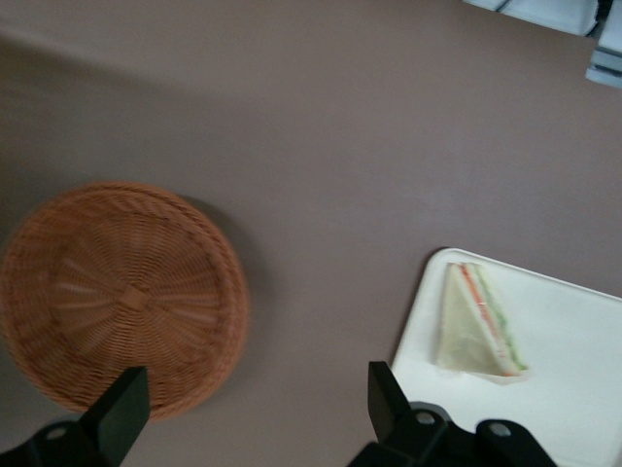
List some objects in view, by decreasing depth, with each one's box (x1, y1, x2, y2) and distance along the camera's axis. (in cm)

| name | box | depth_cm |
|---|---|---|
| white tray | [392, 249, 622, 467] | 52.8 |
| brown wicker basket | [0, 182, 249, 419] | 47.7 |

